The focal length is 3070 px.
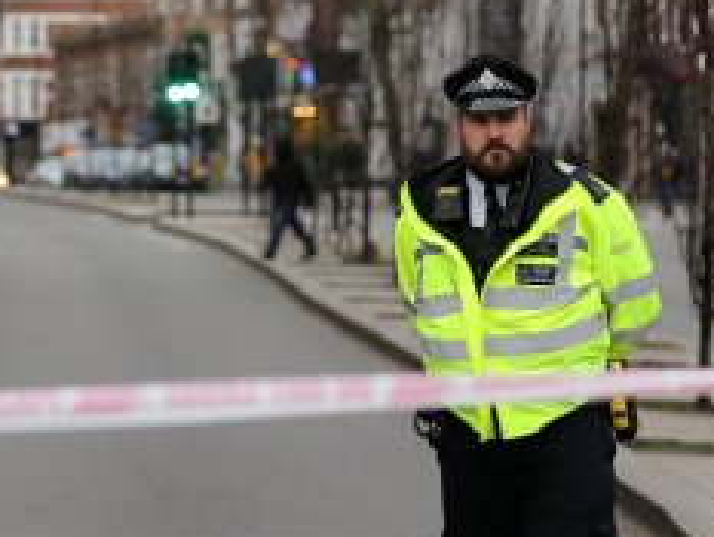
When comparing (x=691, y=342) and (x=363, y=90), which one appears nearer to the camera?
(x=691, y=342)

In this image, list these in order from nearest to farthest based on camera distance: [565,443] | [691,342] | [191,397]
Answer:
[565,443], [191,397], [691,342]

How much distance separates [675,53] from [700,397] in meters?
2.59

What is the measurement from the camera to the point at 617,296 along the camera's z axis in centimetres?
706

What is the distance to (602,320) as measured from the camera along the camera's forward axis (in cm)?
704

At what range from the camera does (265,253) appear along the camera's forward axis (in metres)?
45.1

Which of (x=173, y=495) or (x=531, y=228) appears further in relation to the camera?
(x=173, y=495)

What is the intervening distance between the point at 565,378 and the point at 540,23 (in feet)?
131

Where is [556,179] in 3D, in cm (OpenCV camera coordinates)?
(45, -20, 703)

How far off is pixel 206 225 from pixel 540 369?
57737mm

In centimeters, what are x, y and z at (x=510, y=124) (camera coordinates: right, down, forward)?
(34, -32, 693)

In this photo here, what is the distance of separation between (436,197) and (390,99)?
35564mm

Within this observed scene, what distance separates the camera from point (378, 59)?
45.2m

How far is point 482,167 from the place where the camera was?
274 inches

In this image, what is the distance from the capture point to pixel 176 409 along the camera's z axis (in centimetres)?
794

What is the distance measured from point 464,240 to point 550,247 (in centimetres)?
20

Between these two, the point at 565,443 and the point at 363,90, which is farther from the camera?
the point at 363,90

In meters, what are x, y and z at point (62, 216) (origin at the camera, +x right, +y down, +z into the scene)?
(-7.45, -1.32, 77.61)

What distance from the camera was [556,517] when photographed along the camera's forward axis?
6.92 m

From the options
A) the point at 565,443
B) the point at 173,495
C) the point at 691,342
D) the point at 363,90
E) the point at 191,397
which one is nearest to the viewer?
the point at 565,443

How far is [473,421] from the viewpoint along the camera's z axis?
6966mm

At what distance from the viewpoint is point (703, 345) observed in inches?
694

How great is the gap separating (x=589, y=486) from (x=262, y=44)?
214ft
